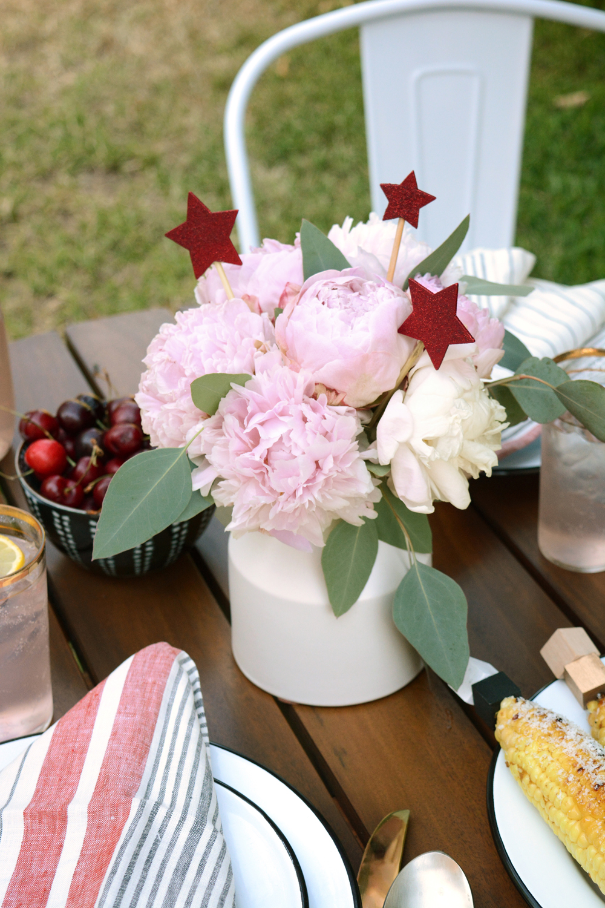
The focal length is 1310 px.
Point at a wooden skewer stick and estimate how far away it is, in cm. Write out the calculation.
Location: (395, 250)
Edges: (389, 279), (402, 218)
Size in pixels = √((402 − 389)² + (279 − 218)²) = 62 px
Physical size ≈ 3.9 cm
Depth = focal length × physical size / size in pixels = 1310 × 3.9 / 62 = 82.4 cm
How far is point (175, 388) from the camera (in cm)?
79.1
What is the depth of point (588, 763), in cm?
75.0
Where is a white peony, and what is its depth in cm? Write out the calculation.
Location: (440, 435)
Edges: (412, 509), (465, 361)
Size in pixels = √((465 − 412)² + (509 − 361)²) = 157 px
Physical size ≈ 9.1 cm
Depth = focal length × physical size / size in pixels = 1310 × 9.1 / 157 = 75.9 cm
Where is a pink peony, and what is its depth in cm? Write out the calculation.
Location: (285, 459)
Edges: (221, 401), (359, 524)
Size in pixels = √((359 − 221)² + (524 − 401)²) = 185 px
Physical size ≈ 10.7 cm
Depth = focal length × physical size / size in pixels = 1310 × 10.7 / 185 = 75.8 cm
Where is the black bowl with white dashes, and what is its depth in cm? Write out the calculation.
Location: (85, 528)
Edges: (28, 505), (188, 550)
Size in pixels = √((188 − 28)² + (550 − 505)²) = 166 px
Physical size ≈ 12.6 cm
Depth = focal length × physical size / size in pixels = 1310 × 12.6 / 166 = 99.4 cm
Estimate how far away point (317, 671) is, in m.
0.884
